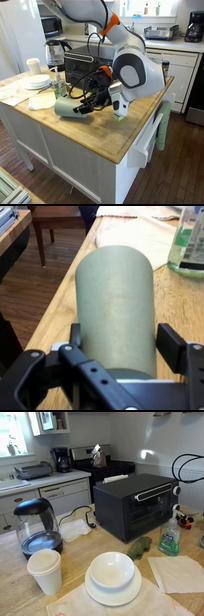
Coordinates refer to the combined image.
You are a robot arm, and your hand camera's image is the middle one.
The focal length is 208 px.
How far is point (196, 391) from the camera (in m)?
0.079
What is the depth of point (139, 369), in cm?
13.2
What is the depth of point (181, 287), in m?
0.283
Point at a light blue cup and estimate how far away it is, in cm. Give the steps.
Pixel: (116, 305)
Endpoints: (76, 314), (154, 310)
Apparent size = √((154 − 76)² + (314 − 310)²) = 78 px
Real size ≈ 6.1 cm
Depth = focal length × real size / apparent size = 208 × 6.1 / 78 = 16.3 cm
